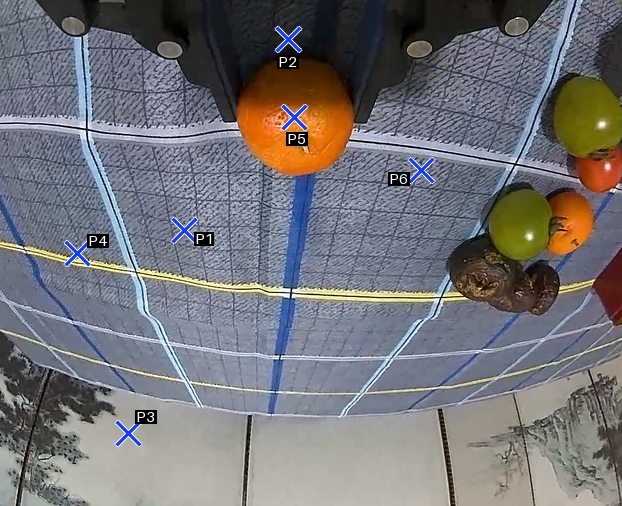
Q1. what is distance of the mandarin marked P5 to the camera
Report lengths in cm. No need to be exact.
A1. 9

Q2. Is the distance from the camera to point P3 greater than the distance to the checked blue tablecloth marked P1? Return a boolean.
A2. True

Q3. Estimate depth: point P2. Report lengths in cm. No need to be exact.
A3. 10

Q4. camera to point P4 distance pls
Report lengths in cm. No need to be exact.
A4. 19

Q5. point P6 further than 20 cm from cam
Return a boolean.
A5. False

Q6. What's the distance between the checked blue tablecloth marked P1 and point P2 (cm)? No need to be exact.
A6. 11

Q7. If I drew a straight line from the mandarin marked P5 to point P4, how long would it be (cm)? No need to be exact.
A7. 18

